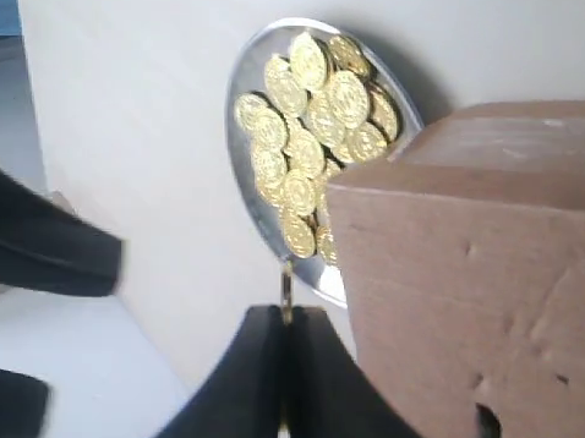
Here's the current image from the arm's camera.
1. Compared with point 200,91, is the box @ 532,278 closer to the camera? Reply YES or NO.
YES
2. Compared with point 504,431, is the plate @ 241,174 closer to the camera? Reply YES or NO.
NO
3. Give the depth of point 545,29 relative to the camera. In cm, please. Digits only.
25
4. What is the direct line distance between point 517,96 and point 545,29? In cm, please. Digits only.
3
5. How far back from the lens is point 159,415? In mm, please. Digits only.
738
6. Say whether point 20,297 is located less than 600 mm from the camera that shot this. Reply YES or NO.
NO
